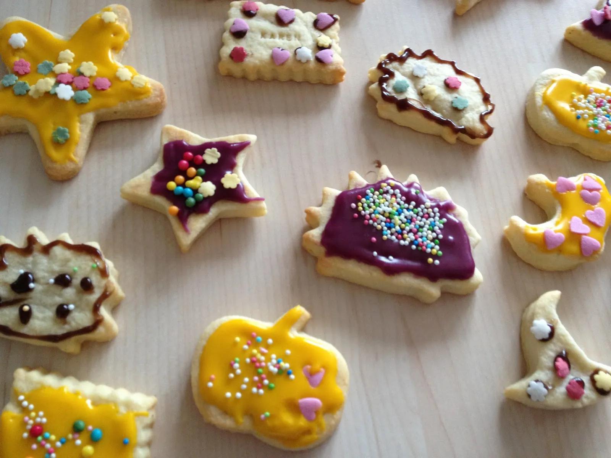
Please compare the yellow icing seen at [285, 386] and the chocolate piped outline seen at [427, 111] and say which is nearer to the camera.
yellow icing
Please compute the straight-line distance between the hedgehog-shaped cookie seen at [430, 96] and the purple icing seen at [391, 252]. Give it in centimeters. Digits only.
6.8
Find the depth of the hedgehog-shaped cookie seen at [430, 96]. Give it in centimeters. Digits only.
27.9
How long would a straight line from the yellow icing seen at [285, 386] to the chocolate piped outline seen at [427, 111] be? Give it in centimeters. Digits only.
12.0
